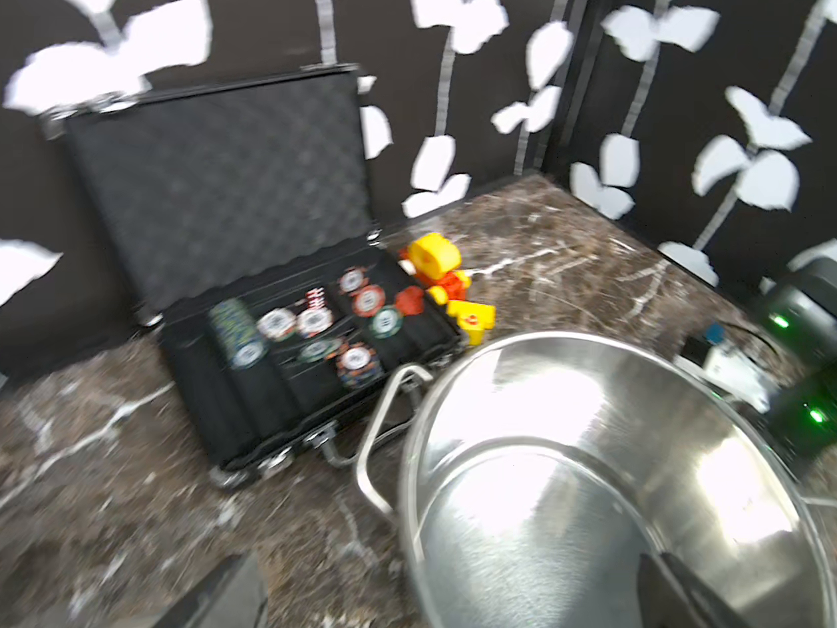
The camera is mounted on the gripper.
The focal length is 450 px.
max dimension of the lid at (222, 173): 11.0in.
